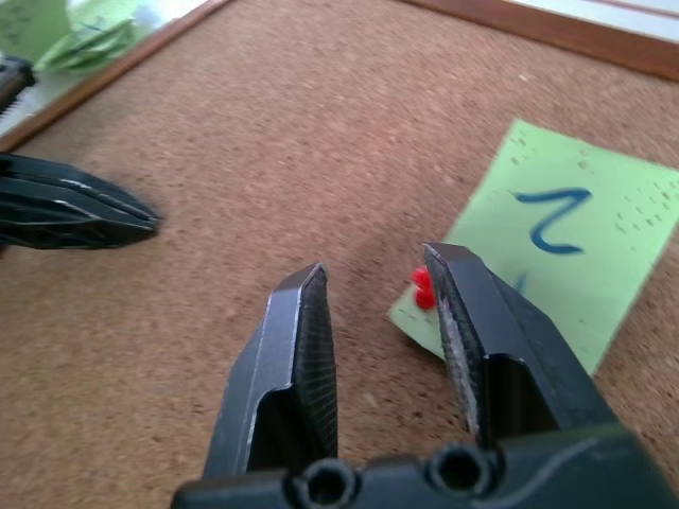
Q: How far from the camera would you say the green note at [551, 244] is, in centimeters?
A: Looks like 12.5 cm.
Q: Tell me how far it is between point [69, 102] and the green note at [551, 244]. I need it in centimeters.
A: 25.0 cm or so.
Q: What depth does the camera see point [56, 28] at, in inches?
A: Its depth is about 10.4 in.
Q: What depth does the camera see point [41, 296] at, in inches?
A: Depth: 6.3 in.
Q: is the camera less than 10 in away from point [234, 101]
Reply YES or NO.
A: YES
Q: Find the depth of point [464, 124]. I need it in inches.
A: The depth is 6.3 in.
